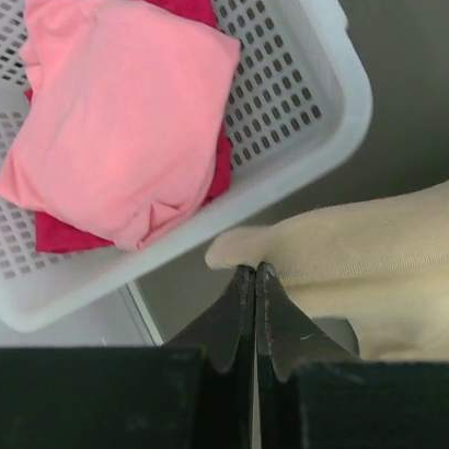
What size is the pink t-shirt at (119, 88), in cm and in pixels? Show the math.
Actual span ≈ 19.2 cm
Endpoints: (89, 231), (138, 1)
Span in pixels = √((138 − 89)² + (231 − 1)²) = 235 px
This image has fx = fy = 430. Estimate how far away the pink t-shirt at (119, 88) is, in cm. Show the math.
Distance from the camera = focal length × actual span / span in pixels = 430 × 19.2 / 235 = 35.1 cm
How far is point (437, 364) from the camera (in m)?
0.033
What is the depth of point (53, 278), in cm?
39.3
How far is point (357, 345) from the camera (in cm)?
33.7
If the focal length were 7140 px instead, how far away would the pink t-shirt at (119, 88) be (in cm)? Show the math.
Distance from the camera = focal length × actual span / span in pixels = 7140 × 19.2 / 235 = 583.4 cm
